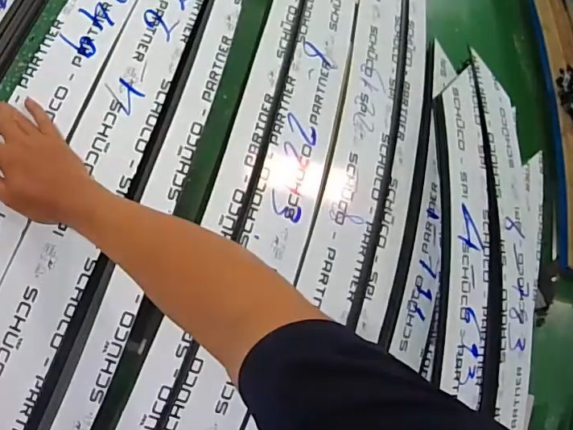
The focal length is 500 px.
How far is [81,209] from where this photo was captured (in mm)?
459

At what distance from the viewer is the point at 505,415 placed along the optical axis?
0.71 m

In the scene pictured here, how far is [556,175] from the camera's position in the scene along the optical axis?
7.655 feet

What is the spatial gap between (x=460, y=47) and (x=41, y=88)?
2.63m

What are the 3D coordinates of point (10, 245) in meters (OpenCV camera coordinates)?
(-0.307, 0.041, 0.498)

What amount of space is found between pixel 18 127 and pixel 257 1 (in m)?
0.44

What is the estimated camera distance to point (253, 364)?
31.4 cm

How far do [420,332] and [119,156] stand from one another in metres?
0.50

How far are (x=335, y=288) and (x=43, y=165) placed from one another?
40.5 cm

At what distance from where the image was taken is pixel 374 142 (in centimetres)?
76.8

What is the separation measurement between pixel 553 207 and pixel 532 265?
1.74 m

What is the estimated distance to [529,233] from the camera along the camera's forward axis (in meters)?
0.87

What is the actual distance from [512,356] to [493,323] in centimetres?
7.7

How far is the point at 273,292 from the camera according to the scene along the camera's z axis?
356 mm

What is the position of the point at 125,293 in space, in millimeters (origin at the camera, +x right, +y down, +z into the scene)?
(-181, 93, 547)

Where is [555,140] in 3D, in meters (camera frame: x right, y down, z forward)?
(1.514, -0.323, 2.412)

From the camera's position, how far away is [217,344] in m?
0.37

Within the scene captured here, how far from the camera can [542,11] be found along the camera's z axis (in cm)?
261.0
